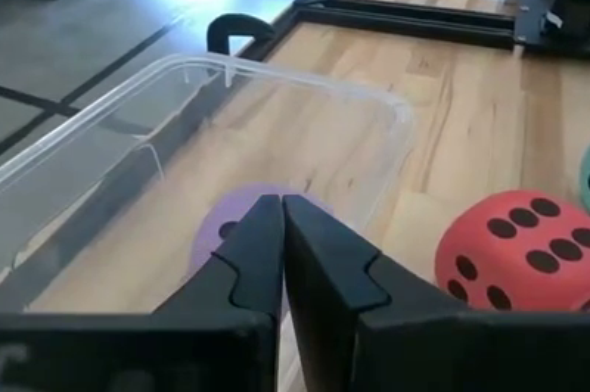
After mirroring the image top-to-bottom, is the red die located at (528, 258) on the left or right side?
Right
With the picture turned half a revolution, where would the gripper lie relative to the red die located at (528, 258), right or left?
Right
